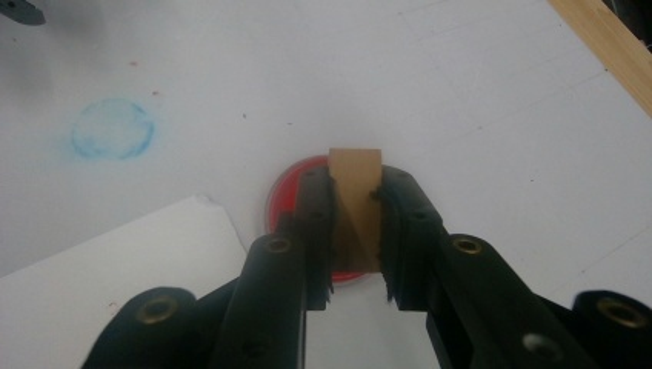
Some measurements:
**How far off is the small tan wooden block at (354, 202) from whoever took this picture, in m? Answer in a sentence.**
In this image, the depth of the small tan wooden block at (354, 202) is roughly 0.095 metres.

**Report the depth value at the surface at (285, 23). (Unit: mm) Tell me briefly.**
The surface at (285, 23) is at a depth of 262 millimetres.

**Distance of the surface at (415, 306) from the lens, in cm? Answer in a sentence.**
From the lens, the surface at (415, 306) is about 8.0 centimetres away.

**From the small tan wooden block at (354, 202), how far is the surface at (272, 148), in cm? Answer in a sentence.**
The small tan wooden block at (354, 202) and the surface at (272, 148) are 13.8 centimetres apart.

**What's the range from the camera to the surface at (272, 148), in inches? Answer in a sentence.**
The range from the camera to the surface at (272, 148) is 8.8 inches.

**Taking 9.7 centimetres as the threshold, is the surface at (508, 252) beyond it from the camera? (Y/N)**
Y.

